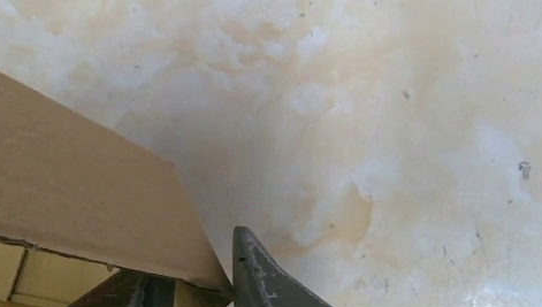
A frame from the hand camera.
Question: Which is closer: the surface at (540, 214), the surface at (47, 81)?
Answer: The surface at (540, 214).

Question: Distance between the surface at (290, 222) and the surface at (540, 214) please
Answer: 79 mm.

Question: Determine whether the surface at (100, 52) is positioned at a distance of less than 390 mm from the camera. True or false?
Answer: True.

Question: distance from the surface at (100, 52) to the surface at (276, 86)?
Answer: 74 mm.

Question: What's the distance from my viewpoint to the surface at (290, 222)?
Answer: 174 mm.

